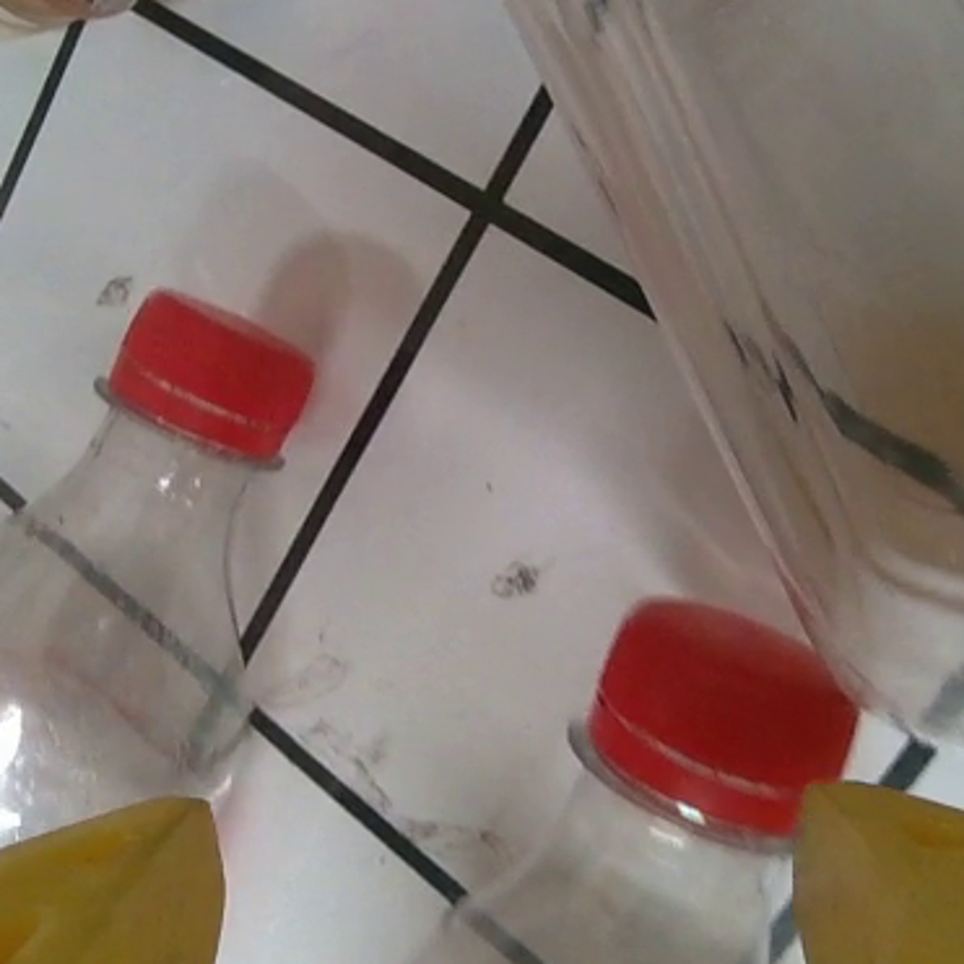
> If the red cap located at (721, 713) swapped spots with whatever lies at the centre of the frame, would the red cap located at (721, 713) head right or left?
Left
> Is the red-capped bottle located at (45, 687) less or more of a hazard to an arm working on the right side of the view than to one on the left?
Less
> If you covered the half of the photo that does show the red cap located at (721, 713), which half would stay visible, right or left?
Left
